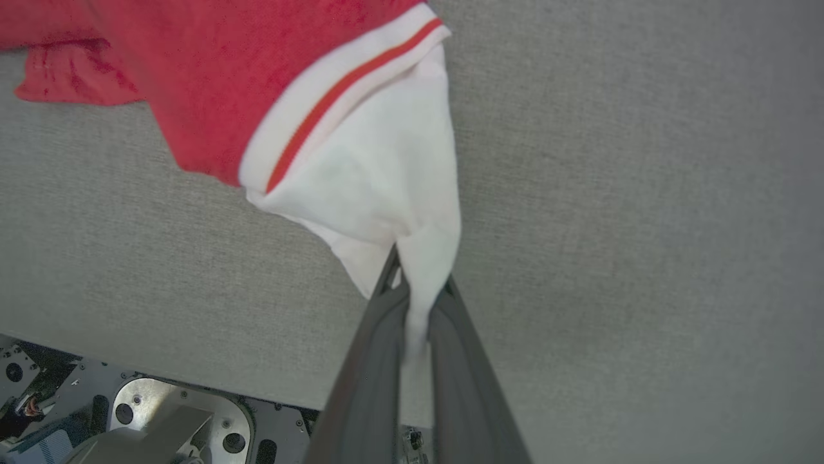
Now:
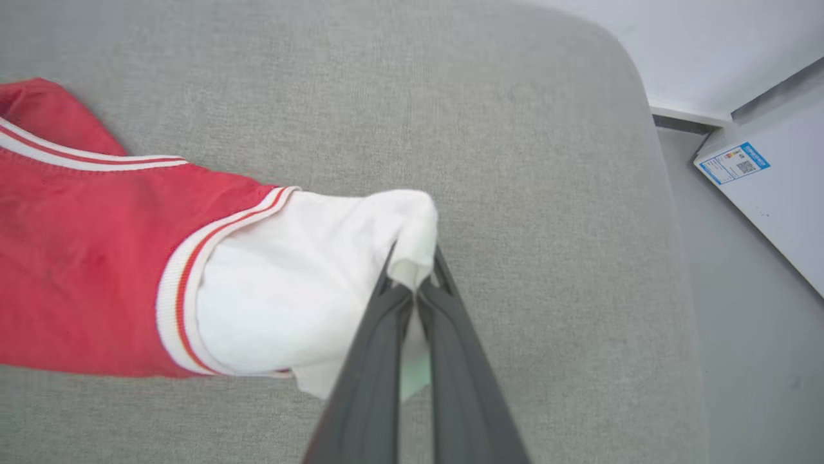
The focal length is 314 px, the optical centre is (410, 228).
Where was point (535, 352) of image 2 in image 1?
[723, 223]
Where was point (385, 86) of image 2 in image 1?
out of view
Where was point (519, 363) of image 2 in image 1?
[701, 233]
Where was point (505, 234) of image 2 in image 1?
[723, 62]
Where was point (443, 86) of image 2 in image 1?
out of view
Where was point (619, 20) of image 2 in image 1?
out of view
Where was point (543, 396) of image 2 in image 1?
[717, 276]
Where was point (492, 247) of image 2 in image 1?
[703, 76]
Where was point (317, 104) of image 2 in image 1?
out of view
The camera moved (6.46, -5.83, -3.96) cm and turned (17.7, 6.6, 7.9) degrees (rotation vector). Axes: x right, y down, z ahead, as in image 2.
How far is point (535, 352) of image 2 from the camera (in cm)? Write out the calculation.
Match in image 1: (723, 223)
Lens distortion: too large to triangulate
Depth by eye ≈ 21.9 cm
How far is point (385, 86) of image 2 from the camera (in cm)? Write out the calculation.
Match in image 1: out of view, so can't triangulate
Depth by eye ≈ 26.0 cm
